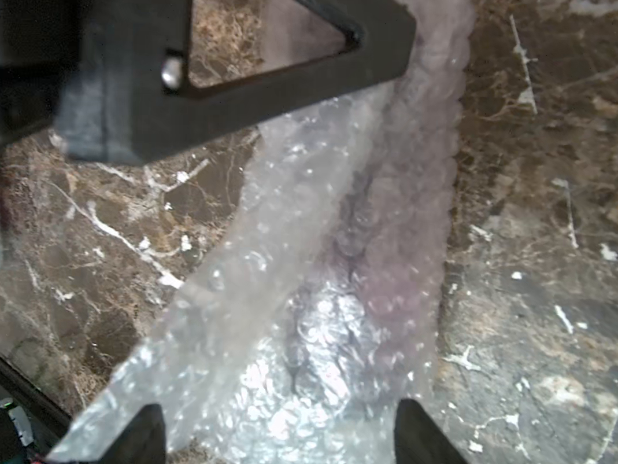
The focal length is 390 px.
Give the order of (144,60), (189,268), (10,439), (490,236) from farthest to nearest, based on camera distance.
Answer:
1. (10,439)
2. (189,268)
3. (490,236)
4. (144,60)

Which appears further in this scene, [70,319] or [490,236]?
[70,319]

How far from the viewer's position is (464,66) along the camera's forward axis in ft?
0.505

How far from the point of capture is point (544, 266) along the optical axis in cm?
15.8

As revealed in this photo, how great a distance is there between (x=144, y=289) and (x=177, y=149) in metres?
0.210

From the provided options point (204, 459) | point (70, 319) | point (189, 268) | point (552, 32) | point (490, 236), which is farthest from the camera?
point (70, 319)

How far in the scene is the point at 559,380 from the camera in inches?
6.43

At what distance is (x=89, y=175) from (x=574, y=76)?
29.2cm

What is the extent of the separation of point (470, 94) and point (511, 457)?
5.58 inches

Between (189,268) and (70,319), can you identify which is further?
(70,319)

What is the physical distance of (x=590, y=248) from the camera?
0.150 metres

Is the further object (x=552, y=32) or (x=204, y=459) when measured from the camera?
(x=204, y=459)

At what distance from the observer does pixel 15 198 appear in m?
0.334

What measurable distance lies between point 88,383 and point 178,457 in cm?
10.7

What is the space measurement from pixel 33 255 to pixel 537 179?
15.13 inches

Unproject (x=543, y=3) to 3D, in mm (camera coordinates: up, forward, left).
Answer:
(77, 140, -83)

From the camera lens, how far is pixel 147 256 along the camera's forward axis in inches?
10.30

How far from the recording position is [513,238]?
0.160m

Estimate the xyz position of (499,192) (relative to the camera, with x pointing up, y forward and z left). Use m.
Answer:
(0.015, 0.159, -0.074)

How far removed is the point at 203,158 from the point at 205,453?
18.7 centimetres

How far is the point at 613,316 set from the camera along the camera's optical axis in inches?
5.95

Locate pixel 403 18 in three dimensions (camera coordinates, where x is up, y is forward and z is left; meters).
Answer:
(0.054, 0.104, -0.026)

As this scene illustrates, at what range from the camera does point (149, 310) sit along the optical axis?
0.889 ft
